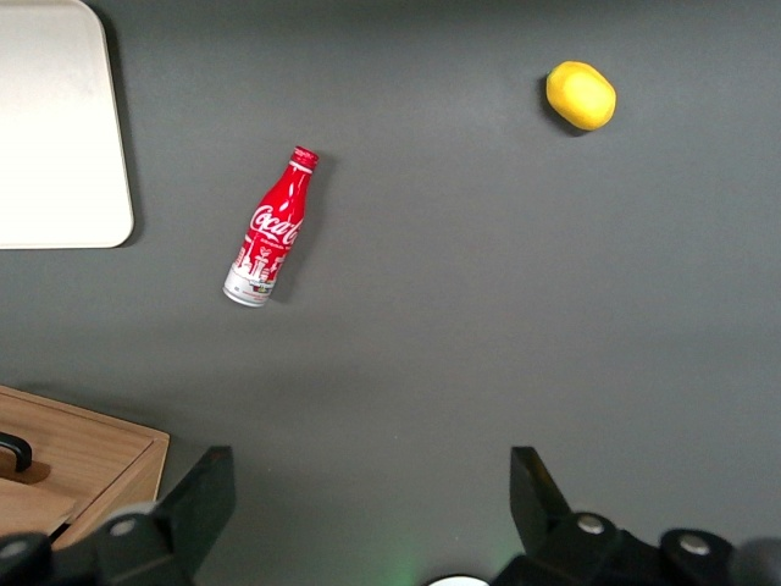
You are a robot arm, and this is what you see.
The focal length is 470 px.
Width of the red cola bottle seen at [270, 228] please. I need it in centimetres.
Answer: The red cola bottle seen at [270, 228]: about 5.4 centimetres.
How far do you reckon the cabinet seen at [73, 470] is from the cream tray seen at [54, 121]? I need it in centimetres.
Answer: 39.7 centimetres or so.
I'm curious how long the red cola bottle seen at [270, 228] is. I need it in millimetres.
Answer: around 196 millimetres
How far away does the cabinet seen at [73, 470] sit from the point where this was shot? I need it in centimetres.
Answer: Roughly 52.1 centimetres from the viewpoint.
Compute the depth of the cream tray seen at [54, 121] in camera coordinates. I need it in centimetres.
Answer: Approximately 53.3 centimetres.
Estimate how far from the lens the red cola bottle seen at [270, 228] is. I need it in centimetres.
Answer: The depth is 52.9 centimetres.
